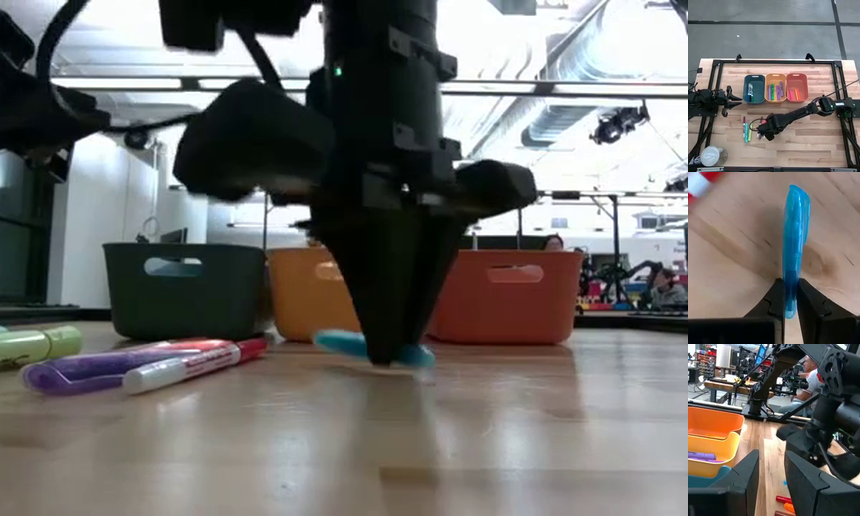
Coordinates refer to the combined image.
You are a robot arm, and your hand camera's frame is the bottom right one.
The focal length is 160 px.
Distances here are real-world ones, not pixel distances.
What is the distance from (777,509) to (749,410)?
0.537 meters

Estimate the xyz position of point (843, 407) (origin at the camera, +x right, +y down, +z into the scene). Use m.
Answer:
(0.117, -0.039, 0.273)

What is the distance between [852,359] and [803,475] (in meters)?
0.265

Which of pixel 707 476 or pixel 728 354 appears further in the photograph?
pixel 728 354

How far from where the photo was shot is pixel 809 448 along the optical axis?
0.949 feet

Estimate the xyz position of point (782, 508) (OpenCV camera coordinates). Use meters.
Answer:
(0.016, 0.155, 0.305)

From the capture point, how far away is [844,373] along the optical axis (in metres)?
0.270

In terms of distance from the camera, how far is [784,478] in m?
0.396

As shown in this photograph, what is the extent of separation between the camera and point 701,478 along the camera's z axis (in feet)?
0.848

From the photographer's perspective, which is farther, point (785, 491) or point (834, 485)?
point (785, 491)

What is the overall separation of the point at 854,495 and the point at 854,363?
0.283 m

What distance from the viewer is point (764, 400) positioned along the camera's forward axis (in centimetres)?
72.4

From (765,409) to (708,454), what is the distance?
459 mm

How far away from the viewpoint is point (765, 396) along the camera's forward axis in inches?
27.39

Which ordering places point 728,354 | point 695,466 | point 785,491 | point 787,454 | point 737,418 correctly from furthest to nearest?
point 728,354, point 737,418, point 785,491, point 695,466, point 787,454

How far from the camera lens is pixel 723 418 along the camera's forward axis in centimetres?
53.2

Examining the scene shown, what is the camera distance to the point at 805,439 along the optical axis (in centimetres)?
31.2
